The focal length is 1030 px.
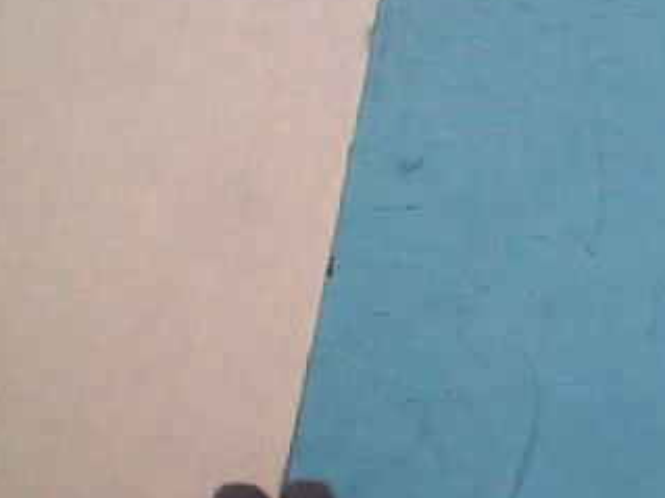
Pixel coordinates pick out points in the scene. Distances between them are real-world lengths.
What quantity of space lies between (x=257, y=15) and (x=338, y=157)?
44 millimetres

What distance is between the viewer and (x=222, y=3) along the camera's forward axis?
0.26 m

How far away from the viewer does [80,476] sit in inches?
8.76

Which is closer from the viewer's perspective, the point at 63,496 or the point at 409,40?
the point at 63,496

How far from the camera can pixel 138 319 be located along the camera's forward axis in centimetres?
23.5

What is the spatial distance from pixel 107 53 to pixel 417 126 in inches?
3.12

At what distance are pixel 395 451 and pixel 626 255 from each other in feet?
0.23

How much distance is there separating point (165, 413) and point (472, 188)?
90 mm

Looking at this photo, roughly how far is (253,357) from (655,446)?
0.09 meters

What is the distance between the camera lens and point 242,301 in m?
0.24

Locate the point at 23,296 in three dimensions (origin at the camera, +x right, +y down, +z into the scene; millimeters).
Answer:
(-72, 11, 235)

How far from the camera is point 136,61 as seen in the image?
256mm

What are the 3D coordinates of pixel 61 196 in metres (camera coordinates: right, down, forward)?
(-0.065, -0.013, 0.243)

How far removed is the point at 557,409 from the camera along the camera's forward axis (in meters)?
0.23

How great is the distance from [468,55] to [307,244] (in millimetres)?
65

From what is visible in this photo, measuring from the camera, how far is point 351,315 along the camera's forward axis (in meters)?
0.24

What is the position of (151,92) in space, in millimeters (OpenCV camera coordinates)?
(-45, -39, 253)

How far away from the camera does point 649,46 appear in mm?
265

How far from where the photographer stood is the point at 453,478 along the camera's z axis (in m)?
0.23
